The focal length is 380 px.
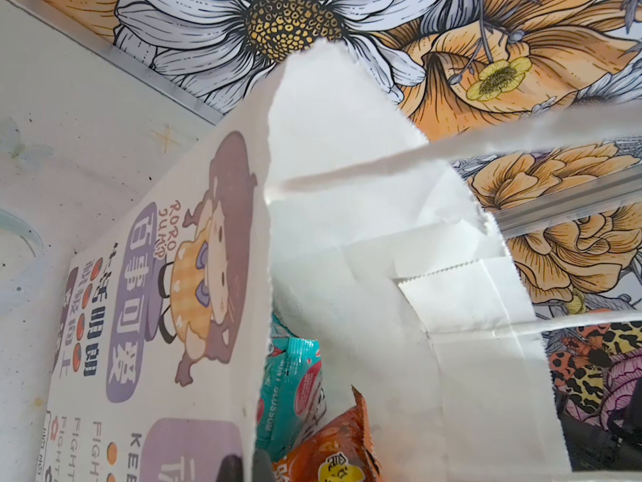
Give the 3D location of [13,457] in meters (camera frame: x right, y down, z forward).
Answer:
(-0.206, 0.136, 0.211)

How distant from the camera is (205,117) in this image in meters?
0.474

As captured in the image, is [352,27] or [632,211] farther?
[632,211]

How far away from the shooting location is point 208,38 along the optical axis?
40.4 centimetres

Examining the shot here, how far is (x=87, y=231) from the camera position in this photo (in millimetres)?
294

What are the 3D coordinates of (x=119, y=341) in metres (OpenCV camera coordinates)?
(-0.096, 0.045, 0.162)

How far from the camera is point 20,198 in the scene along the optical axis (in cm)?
26.0

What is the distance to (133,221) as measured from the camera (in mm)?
194

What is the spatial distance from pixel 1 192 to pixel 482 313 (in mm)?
341

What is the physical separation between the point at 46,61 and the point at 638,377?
85.4cm

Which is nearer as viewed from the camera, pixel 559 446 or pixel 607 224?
pixel 559 446

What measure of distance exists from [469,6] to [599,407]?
0.585 meters

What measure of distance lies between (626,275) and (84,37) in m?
0.821

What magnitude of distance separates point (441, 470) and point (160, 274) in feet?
0.656

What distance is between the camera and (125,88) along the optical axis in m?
0.367

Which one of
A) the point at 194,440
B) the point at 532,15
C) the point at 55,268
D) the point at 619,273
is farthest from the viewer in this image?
the point at 619,273

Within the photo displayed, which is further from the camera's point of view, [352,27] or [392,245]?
[352,27]

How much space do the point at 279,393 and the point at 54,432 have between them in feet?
0.488

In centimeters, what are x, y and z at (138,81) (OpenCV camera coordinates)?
(-19.7, -16.0, 38.3)

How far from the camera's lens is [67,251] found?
0.276 meters

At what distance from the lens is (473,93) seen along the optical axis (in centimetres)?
52.0

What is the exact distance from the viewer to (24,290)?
0.799 feet

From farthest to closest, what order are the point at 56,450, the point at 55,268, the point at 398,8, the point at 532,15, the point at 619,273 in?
the point at 619,273 > the point at 532,15 > the point at 398,8 > the point at 55,268 > the point at 56,450
